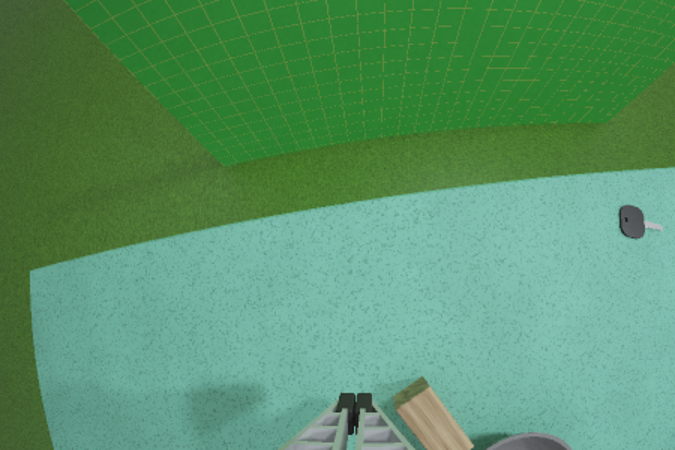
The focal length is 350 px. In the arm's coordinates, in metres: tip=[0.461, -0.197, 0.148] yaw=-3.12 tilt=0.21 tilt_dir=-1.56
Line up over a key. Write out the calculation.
Key: pixel (635, 222)
Where the gripper would land: (362, 375)
Gap right in the picture: about 0.225 m
Gap up in the picture: about 0.104 m
Picture right, in the arm's axes = (cos(yaw), sin(yaw)) = (cos(-3.12), sin(-3.12)) = (-1.000, -0.022)
Picture up, in the arm's axes = (-sin(yaw), cos(yaw)) = (0.022, -1.000)
Move = gap right * picture right + gap up * picture up = 0.225 * (-1.000, -0.022) + 0.104 * (0.022, -1.000) = (-0.223, -0.109) m
New position = tip + move = (0.461, -0.197) + (-0.223, -0.109) = (0.238, -0.306) m
Distance to move = sqrt((-0.223)^2 + (-0.109)^2) = 0.248 m
Lined up before the move (within 0.02 m)? 0.248 >= 0.02, so no
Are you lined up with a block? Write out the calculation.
Block: pixel (431, 422)
Where the gripper would land: (362, 375)
Gap right in the picture: about 0.041 m
Gap up in the picture: about -0.024 m
Picture right, in the arm's axes = (cos(yaw), sin(yaw)) = (cos(-3.12), sin(-3.12)) = (-1.000, -0.022)
Picture up, in the arm's axes = (-sin(yaw), cos(yaw)) = (0.022, -1.000)
Move = gap right * picture right + gap up * picture up = 0.041 * (-1.000, -0.022) + (-0.024) * (0.022, -1.000) = (-0.042, 0.023) m
New position = tip + move = (0.461, -0.197) + (-0.042, 0.023) = (0.419, -0.174) m
Distance to move = sqrt((-0.042)^2 + 0.023^2) = 0.048 m
Lined up (within 0.02 m)? 0.048 >= 0.02, so no
